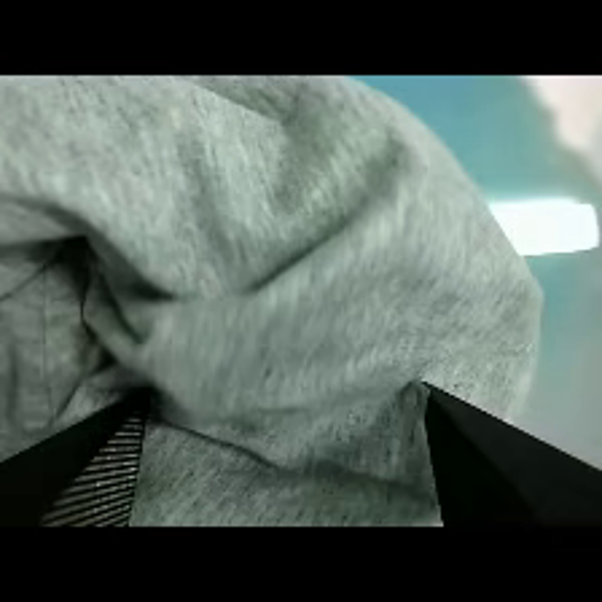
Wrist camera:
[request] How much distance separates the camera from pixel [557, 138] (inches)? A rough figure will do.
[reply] Close to 9 in.
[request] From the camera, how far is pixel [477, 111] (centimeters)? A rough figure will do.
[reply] 23 cm.
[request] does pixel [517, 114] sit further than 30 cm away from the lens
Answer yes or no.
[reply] no
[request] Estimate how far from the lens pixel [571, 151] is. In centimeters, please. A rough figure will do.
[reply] It's roughly 24 cm from the lens.
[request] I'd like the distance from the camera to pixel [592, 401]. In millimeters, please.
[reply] Pixel [592, 401] sits about 235 mm away.
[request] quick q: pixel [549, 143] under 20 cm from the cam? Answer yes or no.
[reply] no
